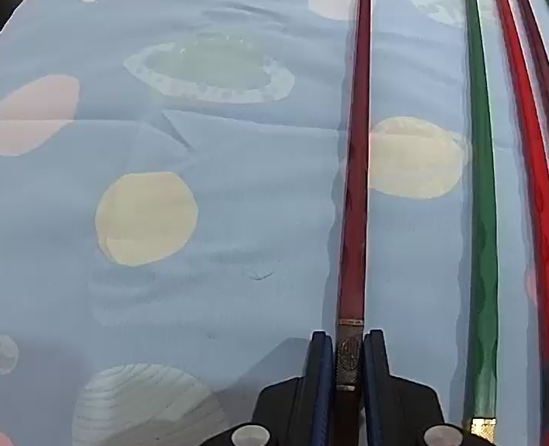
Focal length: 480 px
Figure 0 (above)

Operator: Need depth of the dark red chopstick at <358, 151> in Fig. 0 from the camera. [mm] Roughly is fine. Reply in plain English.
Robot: 155 mm, roughly.
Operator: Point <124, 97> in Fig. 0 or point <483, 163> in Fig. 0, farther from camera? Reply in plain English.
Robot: It would be point <124, 97> in Fig. 0.
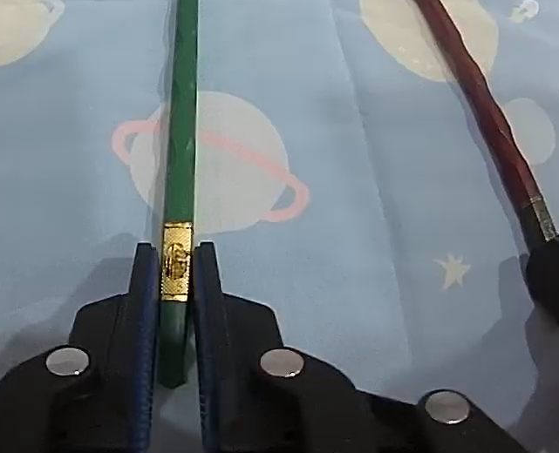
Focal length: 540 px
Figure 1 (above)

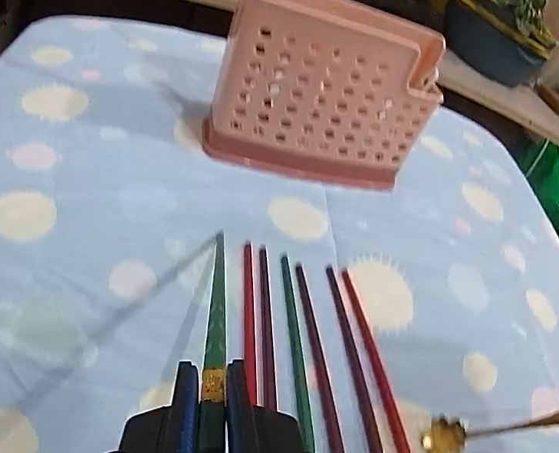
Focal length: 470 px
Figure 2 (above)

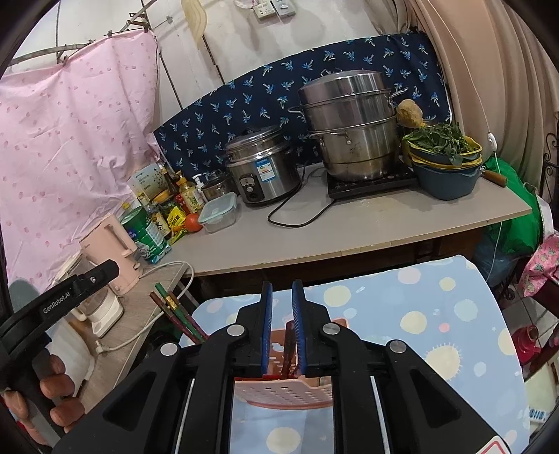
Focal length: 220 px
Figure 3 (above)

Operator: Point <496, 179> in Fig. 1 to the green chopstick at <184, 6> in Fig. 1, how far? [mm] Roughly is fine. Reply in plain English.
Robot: The distance is about 111 mm.
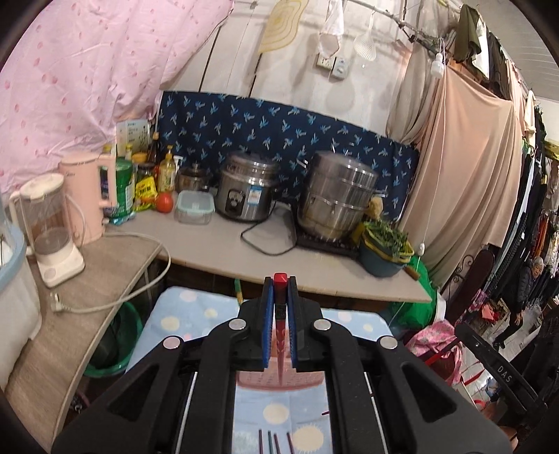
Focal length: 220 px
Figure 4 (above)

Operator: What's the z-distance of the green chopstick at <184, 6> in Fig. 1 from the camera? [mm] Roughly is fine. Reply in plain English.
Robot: Depth: 154 mm.
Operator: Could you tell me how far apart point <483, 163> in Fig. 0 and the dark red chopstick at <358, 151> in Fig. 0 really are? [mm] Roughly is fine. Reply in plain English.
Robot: 43 mm or so.
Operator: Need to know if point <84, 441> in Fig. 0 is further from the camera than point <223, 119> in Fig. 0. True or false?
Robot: false
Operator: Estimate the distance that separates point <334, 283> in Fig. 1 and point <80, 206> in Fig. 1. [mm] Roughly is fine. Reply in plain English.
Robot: Approximately 68 mm.
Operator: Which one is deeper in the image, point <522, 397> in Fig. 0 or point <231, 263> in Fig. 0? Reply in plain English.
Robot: Point <231, 263> in Fig. 0 is further away.
